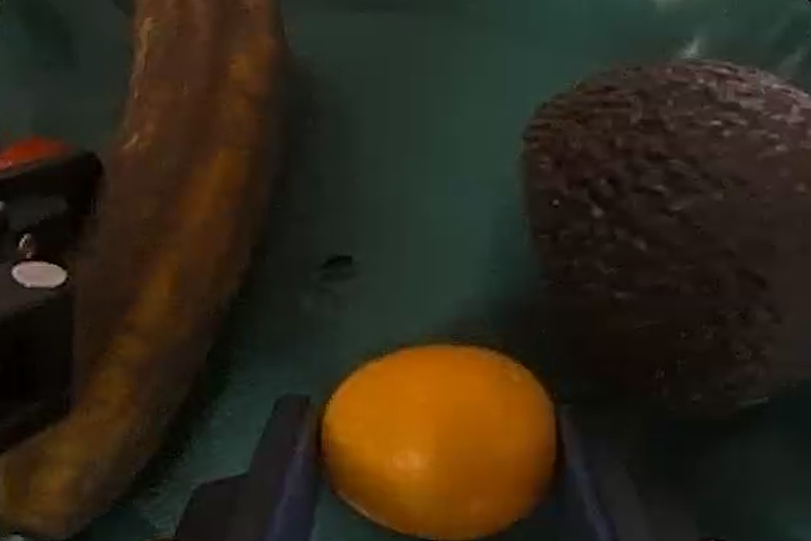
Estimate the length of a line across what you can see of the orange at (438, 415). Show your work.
Physical size ≈ 2.9 cm
Edges: (438, 345), (438, 539)
Apparent size = 539 − 345 = 194 px
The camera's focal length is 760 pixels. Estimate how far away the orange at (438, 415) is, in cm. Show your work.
Depth = focal length × physical size / apparent size = 760 × 2.9 / 194 = 11.4 cm
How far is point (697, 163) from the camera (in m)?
0.113
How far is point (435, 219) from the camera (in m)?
0.163
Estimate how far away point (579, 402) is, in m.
0.146
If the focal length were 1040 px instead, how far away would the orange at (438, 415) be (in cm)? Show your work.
Depth = focal length × physical size / apparent size = 1040 × 2.9 / 194 = 15.5 cm
